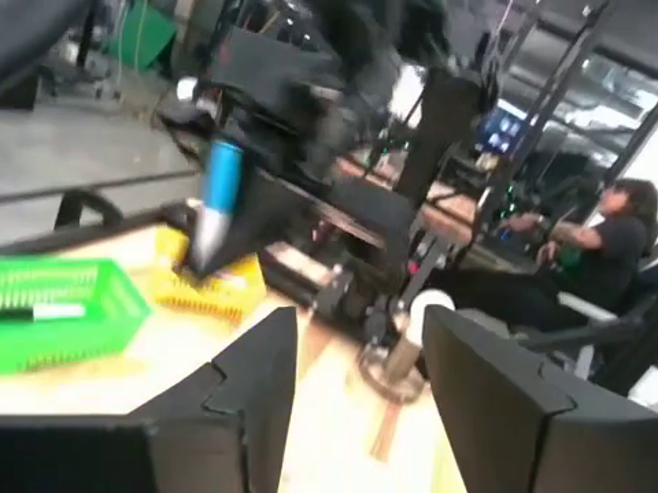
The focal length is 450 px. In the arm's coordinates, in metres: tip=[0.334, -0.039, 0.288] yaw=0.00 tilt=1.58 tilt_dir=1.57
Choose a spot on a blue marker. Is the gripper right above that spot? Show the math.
Blue marker: pixel (225, 156)
Spot straight below the gripper: below the picture
Gap right in the picture ≈ -0.068 m
Gap up in the picture ≈ 0.158 m
Picture right, in the arm's axes = (cos(yaw), sin(yaw)) = (cos(0.00), sin(0.00)) = (1.000, 0.000)
Picture up, in the arm's axes = (-sin(yaw), cos(yaw)) = (0.000, 1.000)
Move = gap right · picture right + gap up · picture up = -0.068 · (1.000, 0.000) + 0.158 · (0.000, 1.000) = (-0.068, 0.158) m
Goal = tip + move = (0.334, -0.039) + (-0.068, 0.158) = (0.266, 0.119) m
Length of the move = √((-0.068)² + 0.158²) = 0.172 m
Lined up (within 0.02 m)? 0.172 ≥ 0.02, so no
